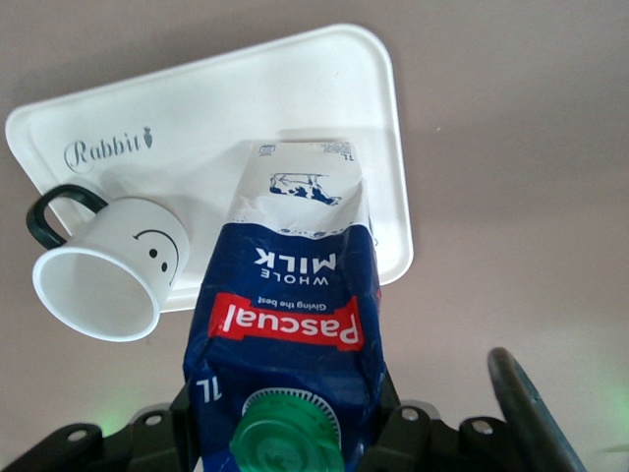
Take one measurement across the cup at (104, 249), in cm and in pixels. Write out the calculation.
Actual span ≈ 11.3 cm
Opposite edges: (87, 334), (115, 199)
Apparent span = √((115 − 87)² + (334 − 199)²) = 138 px
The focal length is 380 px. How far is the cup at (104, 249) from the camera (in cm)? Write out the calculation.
Distance from the camera = focal length × actual span ÷ apparent span = 380 × 11.3 ÷ 138 = 31.1 cm
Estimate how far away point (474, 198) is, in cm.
31.5
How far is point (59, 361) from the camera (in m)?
0.484
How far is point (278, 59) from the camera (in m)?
0.263
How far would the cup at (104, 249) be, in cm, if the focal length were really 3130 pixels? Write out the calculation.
Distance from the camera = focal length × actual span ÷ apparent span = 3130 × 11.3 ÷ 138 = 256.3 cm
